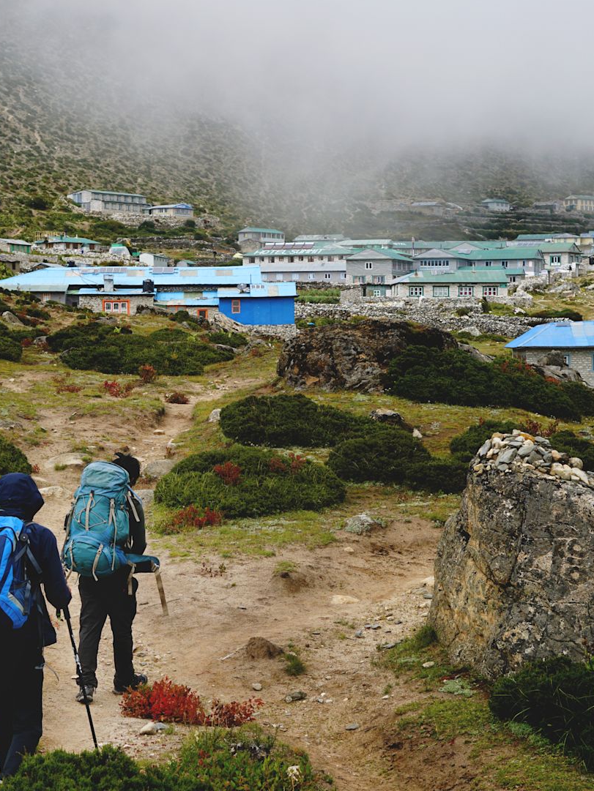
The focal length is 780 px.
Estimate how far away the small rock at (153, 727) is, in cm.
720.3
